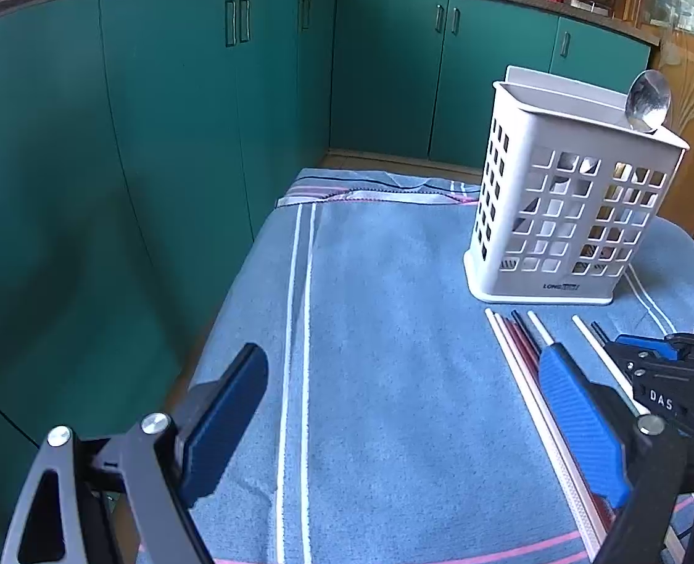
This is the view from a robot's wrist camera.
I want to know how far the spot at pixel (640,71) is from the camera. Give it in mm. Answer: 964 mm
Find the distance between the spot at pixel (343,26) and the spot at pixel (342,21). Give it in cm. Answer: 1.9 cm
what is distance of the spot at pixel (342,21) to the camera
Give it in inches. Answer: 46.2 in
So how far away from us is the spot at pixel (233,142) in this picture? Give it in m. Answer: 0.778 m
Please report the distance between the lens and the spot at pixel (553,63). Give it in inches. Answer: 42.3 in
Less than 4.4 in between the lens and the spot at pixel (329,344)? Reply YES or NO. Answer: NO
